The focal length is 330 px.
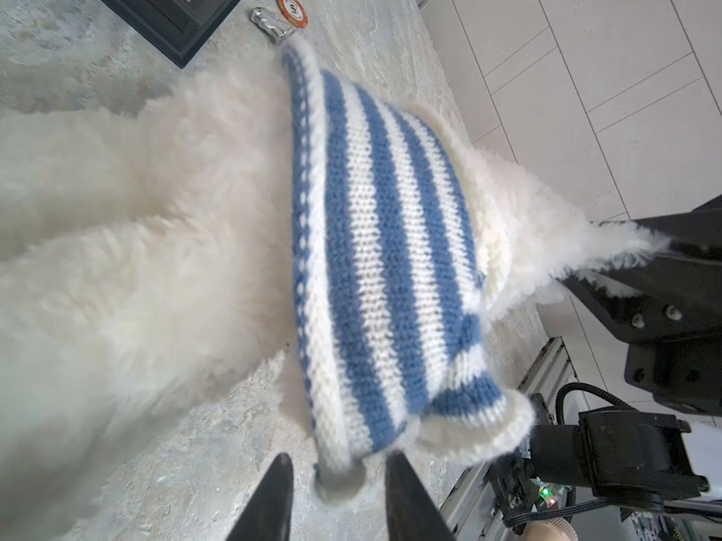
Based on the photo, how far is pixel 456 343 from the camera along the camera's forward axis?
0.091m

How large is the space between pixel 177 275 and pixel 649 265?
0.190 m

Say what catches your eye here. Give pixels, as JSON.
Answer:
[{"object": "hem", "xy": [338, 478]}]

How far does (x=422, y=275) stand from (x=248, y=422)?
0.176 m

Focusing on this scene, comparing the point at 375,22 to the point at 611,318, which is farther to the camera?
the point at 375,22

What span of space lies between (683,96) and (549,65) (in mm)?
200

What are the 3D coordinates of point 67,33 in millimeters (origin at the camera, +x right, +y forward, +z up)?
(-187, 199, 141)

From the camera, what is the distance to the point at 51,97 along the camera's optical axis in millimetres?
182

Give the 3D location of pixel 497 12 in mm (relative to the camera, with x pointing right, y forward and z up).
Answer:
(259, 668, 463)

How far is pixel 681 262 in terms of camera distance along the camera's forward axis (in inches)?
6.00

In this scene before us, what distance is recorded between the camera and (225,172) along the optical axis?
7.5 cm

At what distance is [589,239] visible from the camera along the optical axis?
0.160 m

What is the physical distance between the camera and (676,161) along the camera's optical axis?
55.7 centimetres

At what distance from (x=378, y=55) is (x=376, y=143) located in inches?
19.36

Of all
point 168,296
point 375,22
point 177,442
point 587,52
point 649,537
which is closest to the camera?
point 168,296

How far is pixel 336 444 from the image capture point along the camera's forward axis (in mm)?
72

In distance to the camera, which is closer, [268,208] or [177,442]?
[268,208]

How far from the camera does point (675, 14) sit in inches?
20.95
